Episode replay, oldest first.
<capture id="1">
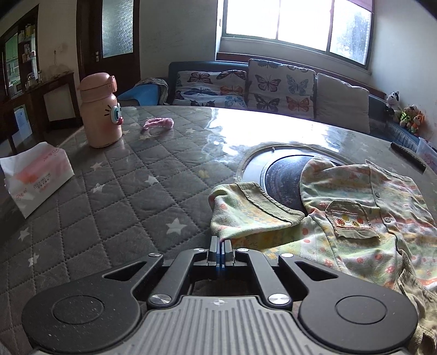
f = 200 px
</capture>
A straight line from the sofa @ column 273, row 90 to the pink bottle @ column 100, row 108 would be 1558 mm long.
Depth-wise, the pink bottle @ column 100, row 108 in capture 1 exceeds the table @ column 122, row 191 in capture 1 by 50 mm.
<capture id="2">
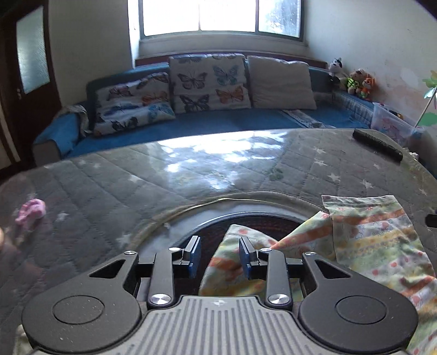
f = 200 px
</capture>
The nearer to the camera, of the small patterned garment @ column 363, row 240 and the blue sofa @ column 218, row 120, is the small patterned garment.
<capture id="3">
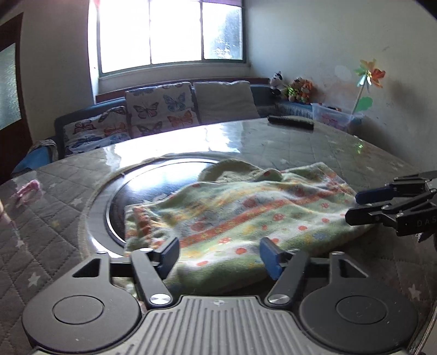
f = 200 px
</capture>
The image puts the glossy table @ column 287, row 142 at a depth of 477 mm.
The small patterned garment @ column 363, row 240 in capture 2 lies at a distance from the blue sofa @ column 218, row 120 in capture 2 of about 1250 mm.
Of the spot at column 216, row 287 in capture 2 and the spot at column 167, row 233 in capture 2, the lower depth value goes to the spot at column 216, row 287 in capture 2.
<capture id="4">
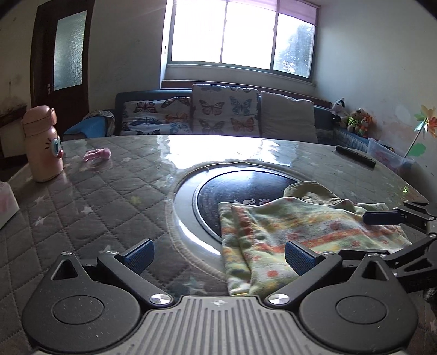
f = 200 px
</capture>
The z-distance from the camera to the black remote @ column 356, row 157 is 589 mm.
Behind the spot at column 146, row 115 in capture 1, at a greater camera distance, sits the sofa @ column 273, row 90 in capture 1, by 1030 mm.
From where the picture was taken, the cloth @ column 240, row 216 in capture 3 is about 220 mm away.
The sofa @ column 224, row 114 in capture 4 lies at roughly 1687 mm from the camera.
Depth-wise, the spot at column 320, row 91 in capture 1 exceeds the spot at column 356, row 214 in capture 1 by 1264 mm.
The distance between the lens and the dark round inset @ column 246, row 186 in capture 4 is 362 mm.
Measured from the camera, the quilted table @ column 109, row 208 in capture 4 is 267 mm away.
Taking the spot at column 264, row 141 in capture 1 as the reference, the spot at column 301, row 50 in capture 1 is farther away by 1507 mm.
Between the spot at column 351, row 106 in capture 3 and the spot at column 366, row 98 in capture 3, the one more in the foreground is the spot at column 366, row 98 in capture 3.
